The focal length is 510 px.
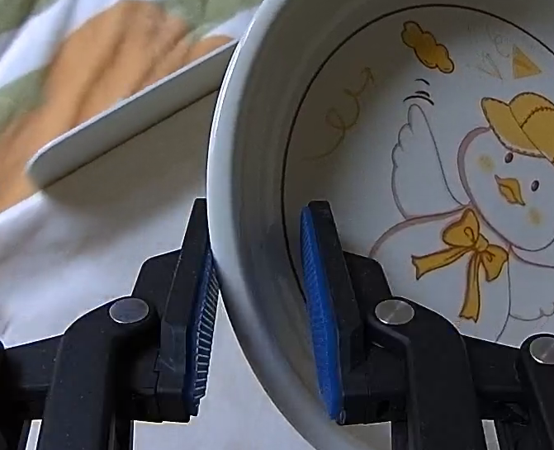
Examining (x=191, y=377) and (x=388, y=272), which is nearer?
(x=191, y=377)

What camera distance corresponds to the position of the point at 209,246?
0.344 feet

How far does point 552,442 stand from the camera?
2.31 inches

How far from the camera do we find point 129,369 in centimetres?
7.9

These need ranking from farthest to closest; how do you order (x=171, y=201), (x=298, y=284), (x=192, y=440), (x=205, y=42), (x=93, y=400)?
(x=205, y=42) > (x=171, y=201) > (x=192, y=440) > (x=298, y=284) > (x=93, y=400)

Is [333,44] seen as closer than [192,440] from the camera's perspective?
Yes

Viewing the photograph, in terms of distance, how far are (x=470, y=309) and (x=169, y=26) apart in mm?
430

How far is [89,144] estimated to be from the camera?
8.28 inches

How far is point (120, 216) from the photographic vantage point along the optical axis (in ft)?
0.745

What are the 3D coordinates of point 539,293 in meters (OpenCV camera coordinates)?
(0.082, 0.026, 0.147)

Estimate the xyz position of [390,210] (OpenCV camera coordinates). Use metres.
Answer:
(0.031, -0.003, 0.139)

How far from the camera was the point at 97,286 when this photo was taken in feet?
0.722

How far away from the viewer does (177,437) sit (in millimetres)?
210

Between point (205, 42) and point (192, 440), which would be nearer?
point (192, 440)

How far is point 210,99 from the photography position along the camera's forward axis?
244mm

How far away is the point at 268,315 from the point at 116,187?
14.6 cm

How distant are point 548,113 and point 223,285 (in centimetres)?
12.5

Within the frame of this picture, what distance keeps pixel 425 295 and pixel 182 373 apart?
3.25 inches

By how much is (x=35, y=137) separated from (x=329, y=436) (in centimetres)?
40.2

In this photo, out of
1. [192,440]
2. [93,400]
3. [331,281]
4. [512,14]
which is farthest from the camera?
[192,440]

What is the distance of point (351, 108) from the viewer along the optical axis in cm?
13.9

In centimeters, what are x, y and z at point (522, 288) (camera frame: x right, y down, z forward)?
(7.5, 2.4, 14.5)

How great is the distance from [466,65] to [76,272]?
0.598 feet
